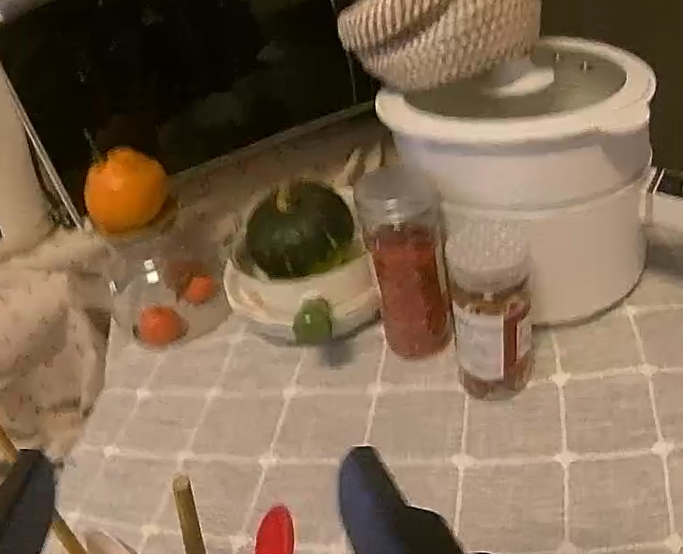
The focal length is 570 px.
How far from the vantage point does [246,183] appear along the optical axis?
0.639m

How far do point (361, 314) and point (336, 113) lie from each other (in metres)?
0.250

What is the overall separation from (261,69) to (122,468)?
41.3 cm

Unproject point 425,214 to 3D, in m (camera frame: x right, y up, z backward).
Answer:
(0.061, 0.044, -0.405)

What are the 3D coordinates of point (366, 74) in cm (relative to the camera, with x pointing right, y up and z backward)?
(3.5, 22.0, -60.5)

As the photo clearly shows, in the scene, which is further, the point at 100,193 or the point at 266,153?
the point at 266,153

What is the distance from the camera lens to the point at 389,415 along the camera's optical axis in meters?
0.424

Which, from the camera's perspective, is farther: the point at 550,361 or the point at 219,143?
the point at 219,143

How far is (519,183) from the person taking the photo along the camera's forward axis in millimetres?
374

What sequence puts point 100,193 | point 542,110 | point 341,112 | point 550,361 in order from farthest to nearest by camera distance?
point 341,112
point 100,193
point 550,361
point 542,110

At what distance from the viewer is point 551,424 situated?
1.250 ft

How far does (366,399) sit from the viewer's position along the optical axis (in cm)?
44.1

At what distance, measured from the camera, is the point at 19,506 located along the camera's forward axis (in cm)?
8.3

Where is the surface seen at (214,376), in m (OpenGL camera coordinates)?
(-0.113, -0.090, -0.499)

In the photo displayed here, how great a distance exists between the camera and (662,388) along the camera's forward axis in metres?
0.373

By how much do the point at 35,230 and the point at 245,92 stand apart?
313 millimetres

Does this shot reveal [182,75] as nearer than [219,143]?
Yes

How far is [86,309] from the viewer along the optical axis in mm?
612

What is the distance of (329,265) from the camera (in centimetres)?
49.1

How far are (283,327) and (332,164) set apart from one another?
0.838 ft

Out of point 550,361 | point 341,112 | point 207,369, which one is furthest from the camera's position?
point 341,112

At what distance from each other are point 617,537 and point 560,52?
38.0 centimetres

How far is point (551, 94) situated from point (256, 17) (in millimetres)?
305
